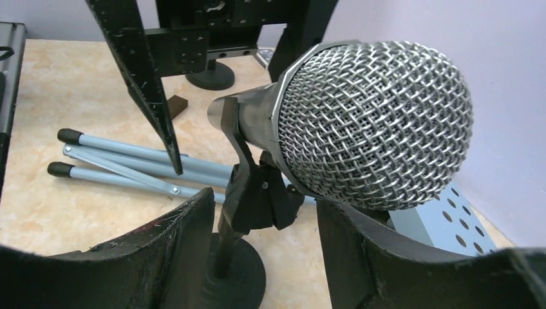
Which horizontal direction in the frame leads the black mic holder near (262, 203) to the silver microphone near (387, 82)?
right
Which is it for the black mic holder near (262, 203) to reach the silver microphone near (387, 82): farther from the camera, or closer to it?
closer
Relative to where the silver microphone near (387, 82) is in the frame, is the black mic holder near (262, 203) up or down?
down
